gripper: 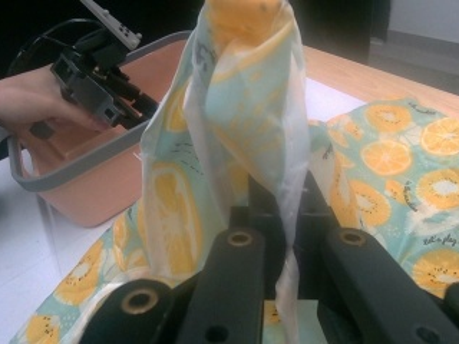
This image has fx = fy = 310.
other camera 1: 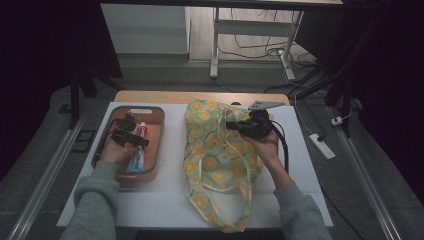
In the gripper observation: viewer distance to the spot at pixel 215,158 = 10.0 cm
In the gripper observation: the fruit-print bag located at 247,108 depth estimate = 8.1 cm
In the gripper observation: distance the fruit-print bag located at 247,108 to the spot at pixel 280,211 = 2.8 cm
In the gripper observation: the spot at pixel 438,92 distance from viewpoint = 38.4 cm
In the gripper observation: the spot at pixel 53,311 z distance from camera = 24.4 cm
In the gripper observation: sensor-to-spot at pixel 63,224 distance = 36.5 cm
